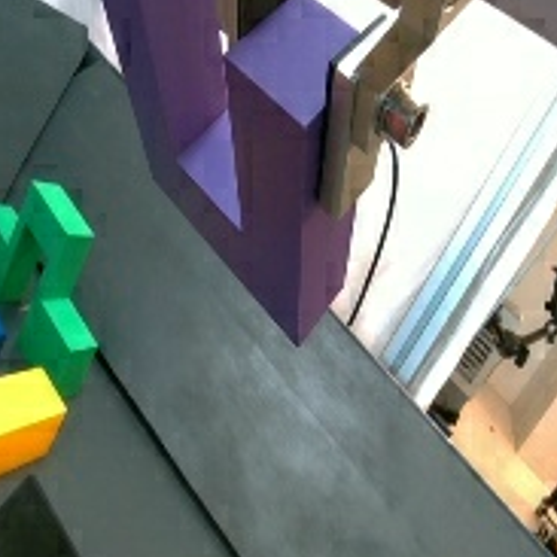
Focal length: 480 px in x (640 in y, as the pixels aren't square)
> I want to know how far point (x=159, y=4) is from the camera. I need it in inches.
5.9 in
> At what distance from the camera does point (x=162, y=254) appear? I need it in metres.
0.530 m
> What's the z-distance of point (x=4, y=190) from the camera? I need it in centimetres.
53.0 cm
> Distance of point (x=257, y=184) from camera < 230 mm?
yes
